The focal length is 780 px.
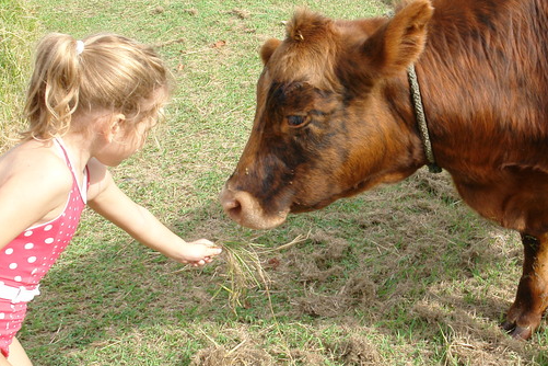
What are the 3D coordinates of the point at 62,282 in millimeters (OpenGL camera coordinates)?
(-1000, -481, -4023)

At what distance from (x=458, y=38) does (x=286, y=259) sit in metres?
1.65

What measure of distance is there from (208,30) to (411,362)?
4318 mm

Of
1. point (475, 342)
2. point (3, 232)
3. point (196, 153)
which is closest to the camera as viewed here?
point (3, 232)

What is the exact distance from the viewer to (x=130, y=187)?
4757 millimetres

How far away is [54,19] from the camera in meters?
7.28

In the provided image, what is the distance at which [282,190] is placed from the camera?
2849 millimetres

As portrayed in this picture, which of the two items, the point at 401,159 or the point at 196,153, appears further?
the point at 196,153

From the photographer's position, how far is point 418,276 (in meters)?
3.76

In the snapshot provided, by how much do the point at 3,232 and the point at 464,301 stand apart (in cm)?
218

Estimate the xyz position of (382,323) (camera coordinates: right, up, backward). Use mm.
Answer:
(486, -630, -3476)

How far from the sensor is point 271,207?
2.87 meters

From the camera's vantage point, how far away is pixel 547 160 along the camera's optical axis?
8.95 ft

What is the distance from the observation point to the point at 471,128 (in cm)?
273

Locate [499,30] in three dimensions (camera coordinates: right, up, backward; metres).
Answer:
(0.81, 0.55, -2.73)

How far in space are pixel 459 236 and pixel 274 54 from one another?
5.48ft

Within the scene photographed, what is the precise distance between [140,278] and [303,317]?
35.2 inches

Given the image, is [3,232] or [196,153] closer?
[3,232]

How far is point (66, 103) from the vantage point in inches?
87.9

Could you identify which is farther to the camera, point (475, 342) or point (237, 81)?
point (237, 81)

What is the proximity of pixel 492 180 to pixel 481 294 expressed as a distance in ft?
3.02

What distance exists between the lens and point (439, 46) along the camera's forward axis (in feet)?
9.09

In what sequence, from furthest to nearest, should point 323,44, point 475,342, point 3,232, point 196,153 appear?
1. point 196,153
2. point 475,342
3. point 323,44
4. point 3,232
